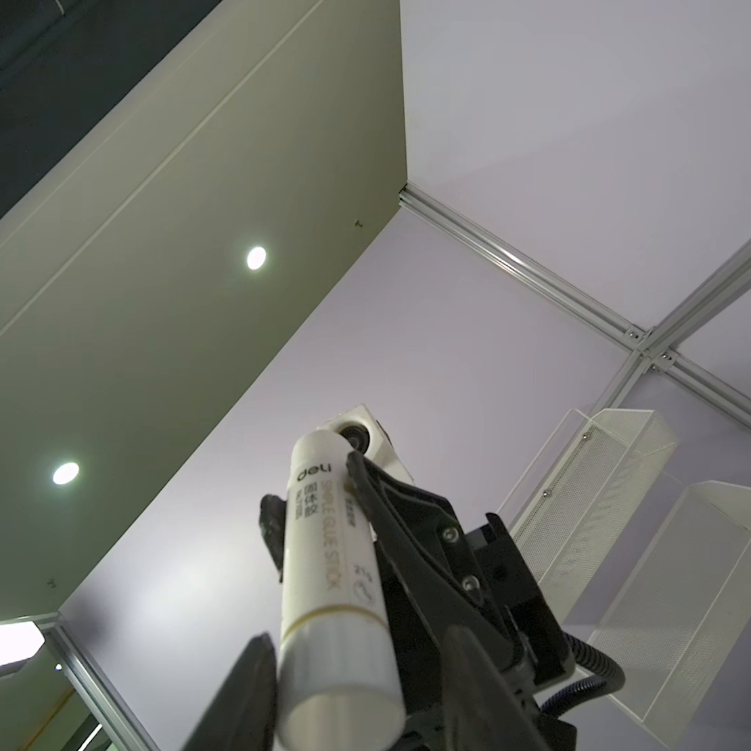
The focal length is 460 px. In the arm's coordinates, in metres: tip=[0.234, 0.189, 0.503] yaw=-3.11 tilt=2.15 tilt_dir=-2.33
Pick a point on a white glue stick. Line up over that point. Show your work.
White glue stick: at (338, 674)
Where the gripper would land: (358, 656)
Offset right in the image ≈ -0.004 m
Offset up in the image ≈ -0.013 m
Image right, in the arm's axes = (cos(yaw), sin(yaw)) = (cos(-3.11), sin(-3.11)) = (-1.000, -0.032)
Image up, in the arm's axes = (-sin(yaw), cos(yaw)) = (0.032, -1.000)
Move = offset right · image right + offset up · image up = -0.004 · (-1.000, -0.032) + (-0.013) · (0.032, -1.000) = (0.004, 0.013) m
Target = tip + move = (0.234, 0.189) + (0.004, 0.013) = (0.238, 0.202) m
Length of the move = √(0.004² + 0.013²) = 0.014 m
Lined up before moving (within 0.02 m)? 0.014 < 0.02, so yes
